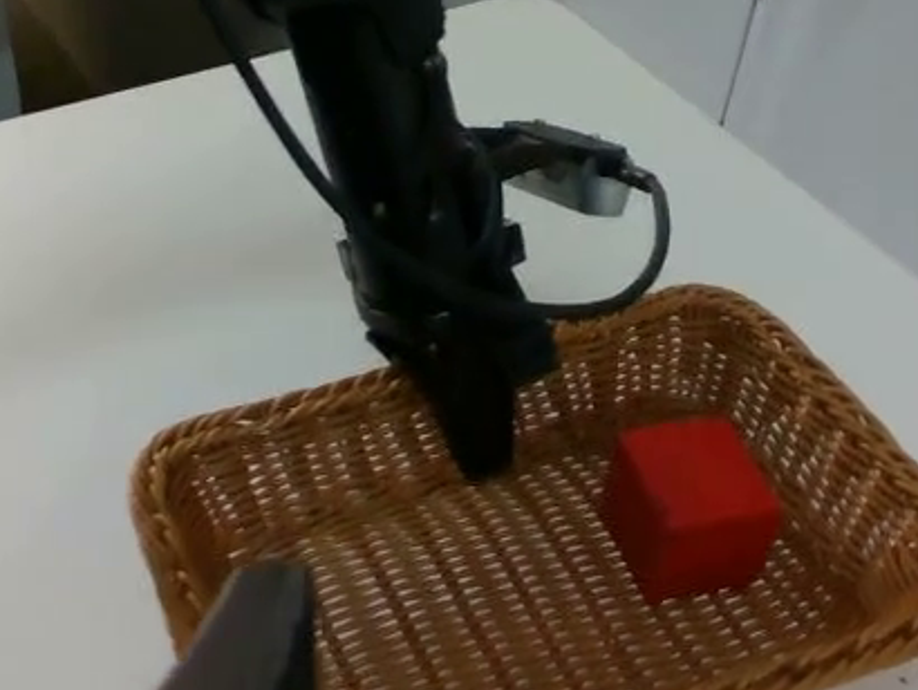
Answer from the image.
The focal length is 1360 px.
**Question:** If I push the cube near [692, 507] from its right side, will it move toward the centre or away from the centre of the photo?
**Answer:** toward the centre

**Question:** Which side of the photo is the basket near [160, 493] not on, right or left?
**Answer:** right

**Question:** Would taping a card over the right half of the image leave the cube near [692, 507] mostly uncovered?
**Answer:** no

